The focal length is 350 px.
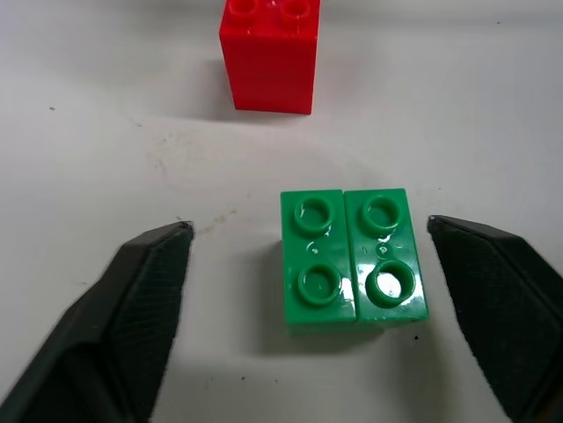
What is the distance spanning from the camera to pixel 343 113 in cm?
13.6

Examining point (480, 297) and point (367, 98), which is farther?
point (367, 98)

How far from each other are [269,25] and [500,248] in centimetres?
8.9

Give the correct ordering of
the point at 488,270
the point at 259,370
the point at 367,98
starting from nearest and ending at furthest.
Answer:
the point at 488,270 → the point at 259,370 → the point at 367,98

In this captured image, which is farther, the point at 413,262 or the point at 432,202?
the point at 432,202

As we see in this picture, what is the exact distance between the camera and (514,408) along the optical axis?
0.066 metres

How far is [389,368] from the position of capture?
0.099 metres

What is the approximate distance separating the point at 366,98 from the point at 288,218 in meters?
0.075

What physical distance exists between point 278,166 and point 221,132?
2.7cm

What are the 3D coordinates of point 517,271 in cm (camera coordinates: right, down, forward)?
(4.6, 1.1, 6.6)

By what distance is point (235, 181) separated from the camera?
0.415 ft

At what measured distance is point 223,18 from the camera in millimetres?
108

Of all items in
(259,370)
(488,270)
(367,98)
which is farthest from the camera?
(367,98)

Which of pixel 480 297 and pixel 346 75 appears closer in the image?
pixel 480 297

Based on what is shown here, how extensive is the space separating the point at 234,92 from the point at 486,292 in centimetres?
10.3

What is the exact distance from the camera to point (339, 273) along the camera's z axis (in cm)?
8.3

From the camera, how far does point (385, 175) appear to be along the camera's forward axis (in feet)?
0.409

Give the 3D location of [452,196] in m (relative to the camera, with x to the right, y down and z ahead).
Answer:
(0.060, -0.006, 0.120)

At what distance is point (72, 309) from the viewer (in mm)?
62

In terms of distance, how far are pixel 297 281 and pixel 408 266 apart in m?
0.027

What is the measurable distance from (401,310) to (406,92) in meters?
0.094

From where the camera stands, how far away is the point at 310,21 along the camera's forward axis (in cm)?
10.7

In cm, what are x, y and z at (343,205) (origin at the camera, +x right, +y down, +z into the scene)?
(1.6, -0.2, 9.1)
